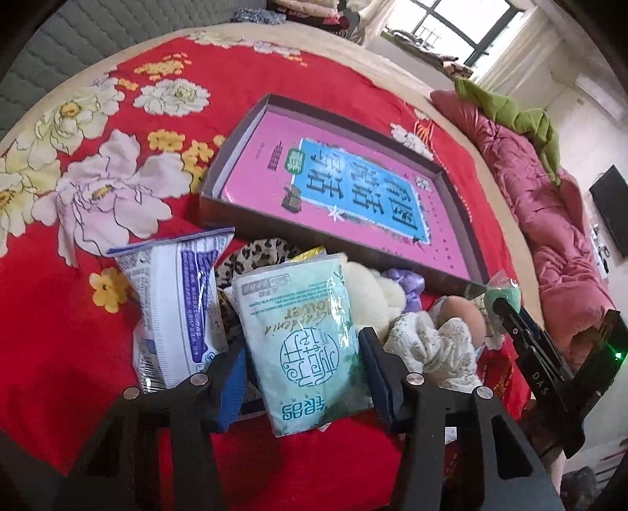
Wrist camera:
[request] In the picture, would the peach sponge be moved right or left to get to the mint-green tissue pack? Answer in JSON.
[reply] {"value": "left"}
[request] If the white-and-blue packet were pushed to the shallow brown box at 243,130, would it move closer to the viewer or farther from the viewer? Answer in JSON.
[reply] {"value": "farther"}
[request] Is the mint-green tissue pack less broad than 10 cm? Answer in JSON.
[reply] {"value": true}
